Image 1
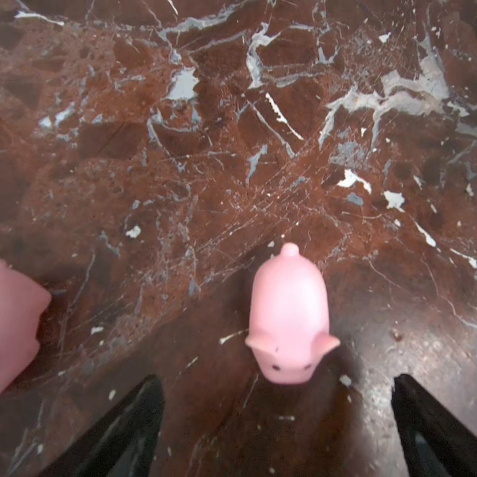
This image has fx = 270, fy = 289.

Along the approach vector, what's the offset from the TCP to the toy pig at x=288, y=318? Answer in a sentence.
Along where the gripper points, the separation between its tips and the toy pig at x=288, y=318 is 13 mm.
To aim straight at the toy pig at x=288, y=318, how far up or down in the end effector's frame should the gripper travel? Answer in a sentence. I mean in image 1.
In the wrist camera image, the vertical offset of the toy pig at x=288, y=318 from the gripper's pointing line is 19 mm up.
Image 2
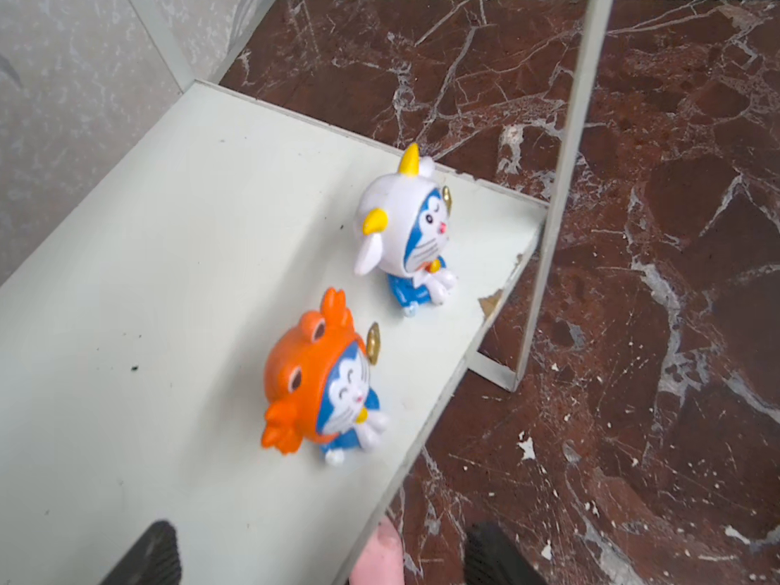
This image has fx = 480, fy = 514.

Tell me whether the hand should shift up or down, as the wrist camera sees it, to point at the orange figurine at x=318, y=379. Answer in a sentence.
From the wrist cam's viewpoint, getting the tool on the orange figurine at x=318, y=379 means going up.
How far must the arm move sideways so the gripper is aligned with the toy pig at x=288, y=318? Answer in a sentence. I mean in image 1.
The lateral shift required before the jaws line up with the toy pig at x=288, y=318 is 5 mm right.
